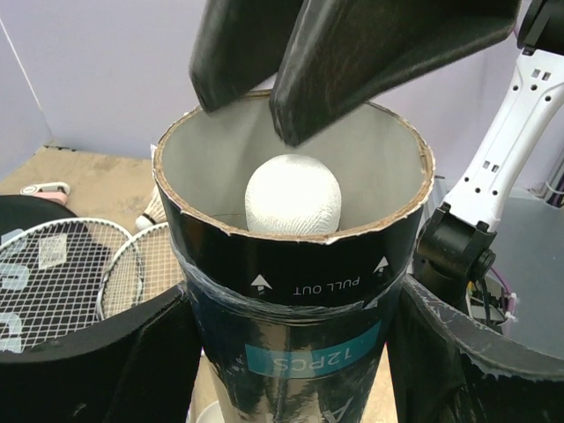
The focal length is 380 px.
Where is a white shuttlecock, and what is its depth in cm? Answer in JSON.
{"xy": [293, 194], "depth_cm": 9.3}
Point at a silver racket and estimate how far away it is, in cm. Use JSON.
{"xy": [25, 301], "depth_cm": 46.9}
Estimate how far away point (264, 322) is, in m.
0.082
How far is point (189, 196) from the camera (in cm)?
9.8
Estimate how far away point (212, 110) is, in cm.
9.9
